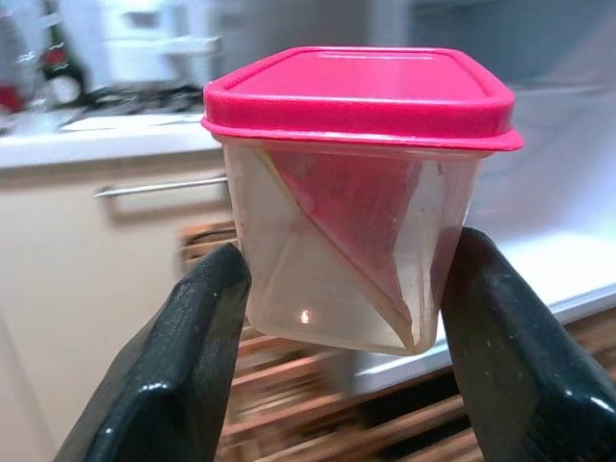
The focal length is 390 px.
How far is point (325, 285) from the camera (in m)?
0.106
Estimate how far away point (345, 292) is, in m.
0.106
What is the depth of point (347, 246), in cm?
9.5
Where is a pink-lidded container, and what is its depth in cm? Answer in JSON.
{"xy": [356, 146], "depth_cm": 7.1}
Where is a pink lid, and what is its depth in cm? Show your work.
Location: (281, 98)
Opposite edges: (207, 87), (513, 102)
Apparent size = sqrt((513 - 207)^2 + (102 - 87)^2) = 306 px
Real size ≈ 5.8 cm
Depth = focal length * real size / apparent size = 390 * 5.8 / 306 = 7.4 cm
